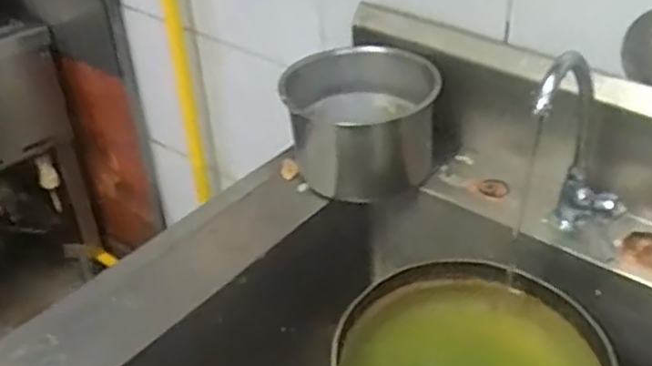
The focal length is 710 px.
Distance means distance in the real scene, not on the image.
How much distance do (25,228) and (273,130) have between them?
84.4 centimetres

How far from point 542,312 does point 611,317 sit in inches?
3.98

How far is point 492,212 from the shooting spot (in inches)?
35.60

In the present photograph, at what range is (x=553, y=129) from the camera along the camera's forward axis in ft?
2.785

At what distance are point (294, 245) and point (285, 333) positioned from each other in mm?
150

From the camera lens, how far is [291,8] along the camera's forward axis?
1.207 m

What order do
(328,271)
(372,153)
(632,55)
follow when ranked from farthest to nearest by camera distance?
(328,271) → (372,153) → (632,55)

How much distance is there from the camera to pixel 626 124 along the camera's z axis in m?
0.809

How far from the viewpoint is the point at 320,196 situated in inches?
35.79

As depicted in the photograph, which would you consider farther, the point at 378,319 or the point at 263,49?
the point at 263,49

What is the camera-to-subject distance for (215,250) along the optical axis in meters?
0.831

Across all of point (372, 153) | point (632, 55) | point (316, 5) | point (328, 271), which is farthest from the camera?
point (316, 5)

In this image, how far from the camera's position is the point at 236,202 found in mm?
896

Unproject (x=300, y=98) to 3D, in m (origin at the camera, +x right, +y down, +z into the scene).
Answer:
(-0.034, -0.117, 0.999)

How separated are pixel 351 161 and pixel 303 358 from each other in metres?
0.315

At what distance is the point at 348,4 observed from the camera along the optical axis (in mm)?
1186

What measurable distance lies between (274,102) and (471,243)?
60.2 cm

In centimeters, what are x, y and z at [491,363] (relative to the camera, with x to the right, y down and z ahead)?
(18.7, 20.4, 78.5)

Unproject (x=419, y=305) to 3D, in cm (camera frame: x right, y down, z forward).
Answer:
(10.9, 14.2, 81.5)

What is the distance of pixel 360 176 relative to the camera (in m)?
0.888

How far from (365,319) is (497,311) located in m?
0.152

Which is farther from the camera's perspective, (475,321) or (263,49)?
(263,49)

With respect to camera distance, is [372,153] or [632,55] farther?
[372,153]
